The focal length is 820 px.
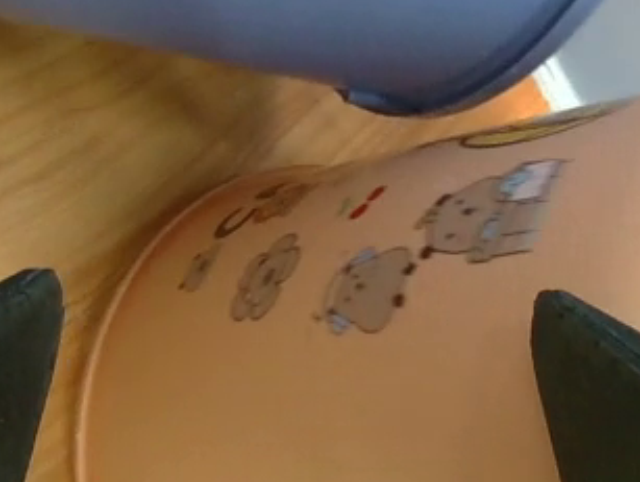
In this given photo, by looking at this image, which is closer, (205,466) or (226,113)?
(205,466)

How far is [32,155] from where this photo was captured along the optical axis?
0.317 metres

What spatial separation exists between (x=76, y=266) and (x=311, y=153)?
130 mm

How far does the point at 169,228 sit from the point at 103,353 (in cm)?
5.7

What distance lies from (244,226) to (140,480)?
3.65 inches

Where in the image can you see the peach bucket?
(451, 466)

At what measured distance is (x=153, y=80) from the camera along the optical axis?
351mm

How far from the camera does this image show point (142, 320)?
0.300 metres

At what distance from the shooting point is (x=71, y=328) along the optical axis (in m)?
0.320

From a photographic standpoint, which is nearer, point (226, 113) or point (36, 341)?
point (36, 341)

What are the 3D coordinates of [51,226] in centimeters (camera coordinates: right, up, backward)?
(-10.7, 0.6, -32.0)

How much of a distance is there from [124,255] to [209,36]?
14.3 cm

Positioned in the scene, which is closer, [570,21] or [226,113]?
[570,21]

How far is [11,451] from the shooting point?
12.7cm

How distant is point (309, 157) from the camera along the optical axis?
0.396 m

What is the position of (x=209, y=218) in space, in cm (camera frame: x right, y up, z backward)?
(-4.3, 0.9, -31.9)

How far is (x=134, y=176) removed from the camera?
1.123 feet

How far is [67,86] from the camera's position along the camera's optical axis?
32.8 centimetres
